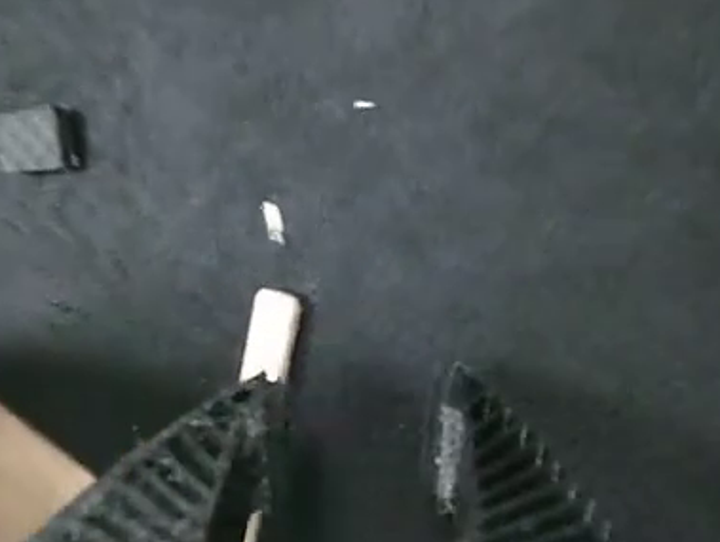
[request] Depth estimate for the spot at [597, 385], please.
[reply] 4.9 inches
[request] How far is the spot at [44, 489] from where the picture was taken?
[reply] 5.8 inches
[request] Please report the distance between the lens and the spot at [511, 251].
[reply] 5.0 inches
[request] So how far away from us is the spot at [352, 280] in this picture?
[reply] 5.1 inches
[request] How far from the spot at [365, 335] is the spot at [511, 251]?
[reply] 1.0 inches
